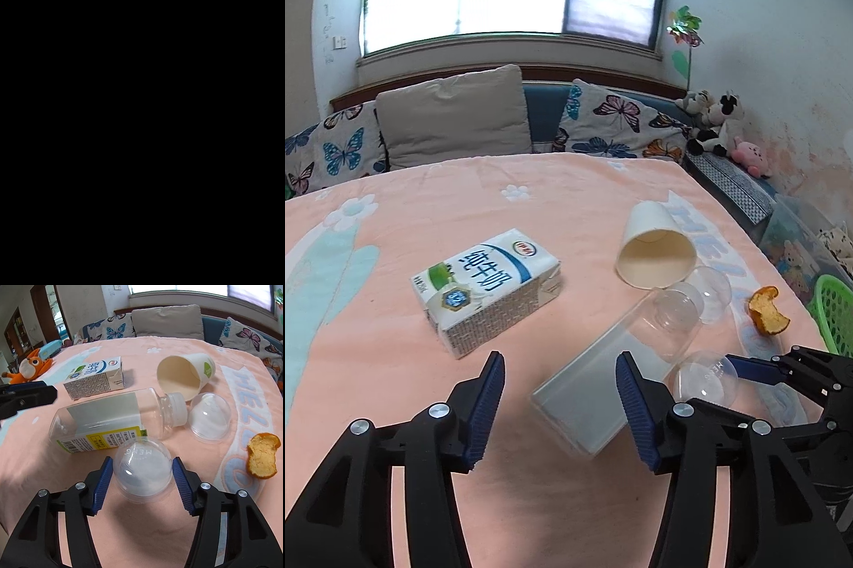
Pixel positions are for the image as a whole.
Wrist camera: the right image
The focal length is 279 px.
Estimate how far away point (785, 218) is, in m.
0.662
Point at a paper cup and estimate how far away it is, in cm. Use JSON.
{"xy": [656, 252], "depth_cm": 24.1}
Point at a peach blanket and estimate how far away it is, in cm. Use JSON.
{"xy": [333, 342], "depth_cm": 19.4}
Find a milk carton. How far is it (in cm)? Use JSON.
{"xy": [487, 292], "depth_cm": 19.3}
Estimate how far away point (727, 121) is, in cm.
94.0
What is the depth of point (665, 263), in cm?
25.4
